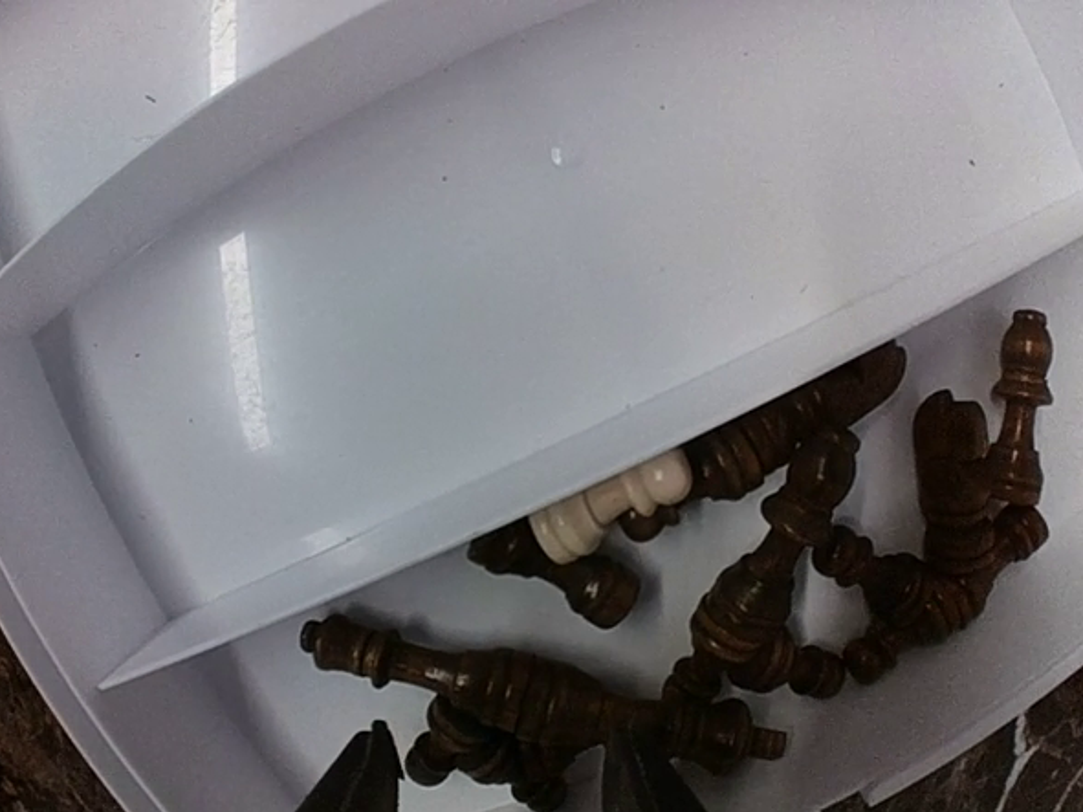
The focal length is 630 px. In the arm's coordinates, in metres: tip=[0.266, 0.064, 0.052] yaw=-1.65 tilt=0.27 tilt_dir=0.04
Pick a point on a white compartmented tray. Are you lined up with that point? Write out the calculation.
White compartmented tray: at (321, 319)
Going straight down, the gripper lands at: (504, 688)
Offset right in the image ≈ -0.037 m
Offset up in the image ≈ 0.070 m
Image right, in the arm's axes = (cos(yaw), sin(yaw)) = (cos(-1.65), sin(-1.65)) = (-0.079, -0.997)
Image up, in the arm's axes = (-sin(yaw), cos(yaw)) = (0.997, -0.079)
Move = offset right × image right + offset up × image up = -0.037 × (-0.079, -0.997) + 0.070 × (0.997, -0.079) = (0.073, 0.031) m
Target = tip + move = (0.266, 0.064) + (0.073, 0.031) = (0.339, 0.095) m
Length of the move = √(0.073² + 0.031²) = 0.079 m
Lined up (within 0.02 m)? 0.079 ≥ 0.02, so no
